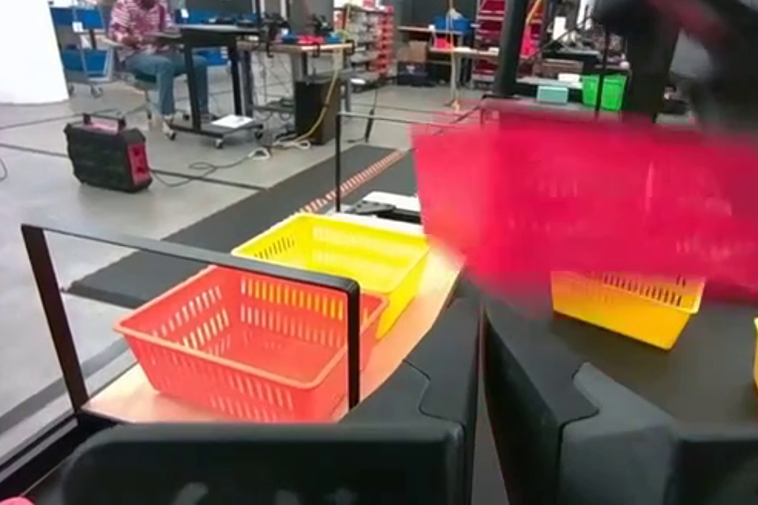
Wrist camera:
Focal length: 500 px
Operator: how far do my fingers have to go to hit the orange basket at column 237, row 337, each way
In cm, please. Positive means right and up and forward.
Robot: -17.8, -17.2, 26.8
